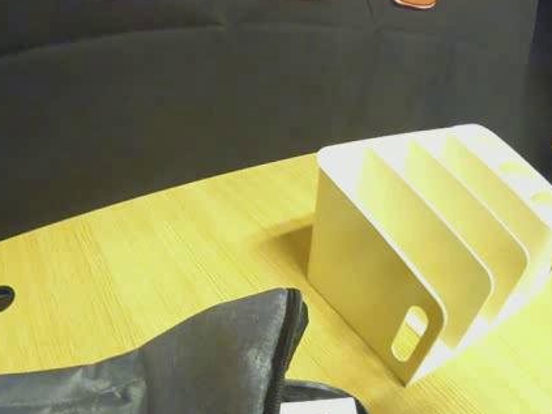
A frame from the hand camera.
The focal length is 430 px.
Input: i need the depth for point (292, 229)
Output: Around 66.3 centimeters.
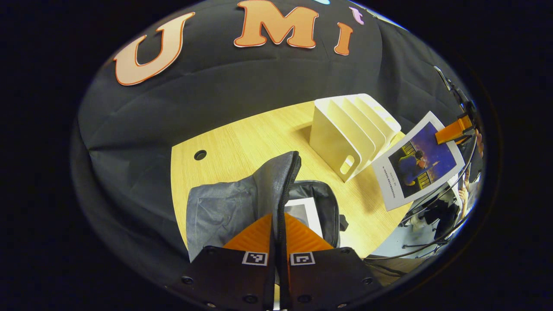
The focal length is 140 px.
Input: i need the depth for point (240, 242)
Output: Around 8.3 centimeters.
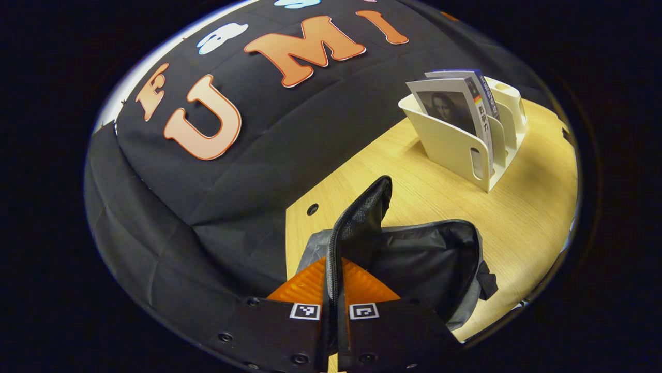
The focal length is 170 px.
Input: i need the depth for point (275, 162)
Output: Around 62.7 centimeters.
